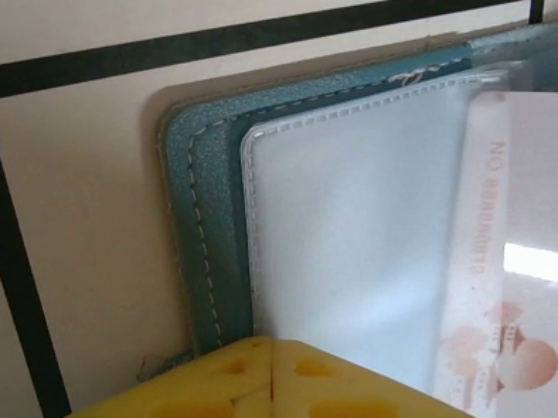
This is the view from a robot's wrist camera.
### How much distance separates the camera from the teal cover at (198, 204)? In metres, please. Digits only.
0.081

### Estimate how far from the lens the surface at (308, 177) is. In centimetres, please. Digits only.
8.6

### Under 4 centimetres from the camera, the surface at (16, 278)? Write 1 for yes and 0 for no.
0

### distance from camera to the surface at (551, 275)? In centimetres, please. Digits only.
11.2

